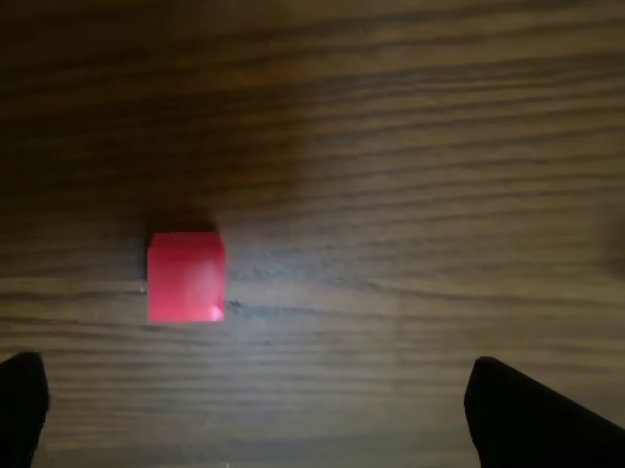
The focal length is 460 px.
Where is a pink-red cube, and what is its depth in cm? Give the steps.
Position in the image: (187, 277)
Endpoints: (146, 272), (225, 272)
Size in pixels = 225 - 146 = 79 px
Physical size ≈ 2.7 cm
Depth = focal length * physical size / size in pixels = 460 * 2.7 / 79 = 15.7 cm
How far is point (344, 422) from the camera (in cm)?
20.0
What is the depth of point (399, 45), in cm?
18.0
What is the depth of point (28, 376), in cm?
9.4
